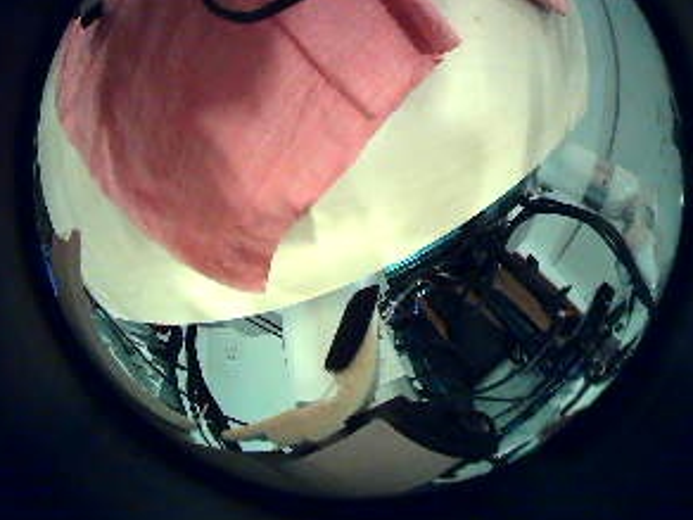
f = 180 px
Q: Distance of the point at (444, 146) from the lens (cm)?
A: 7.6 cm
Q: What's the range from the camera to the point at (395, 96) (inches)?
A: 1.6 in
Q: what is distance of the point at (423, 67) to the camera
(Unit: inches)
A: 1.3 in
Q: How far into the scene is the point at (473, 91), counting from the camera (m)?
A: 0.052 m
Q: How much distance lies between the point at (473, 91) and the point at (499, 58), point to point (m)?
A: 0.039 m
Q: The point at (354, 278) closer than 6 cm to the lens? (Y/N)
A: N
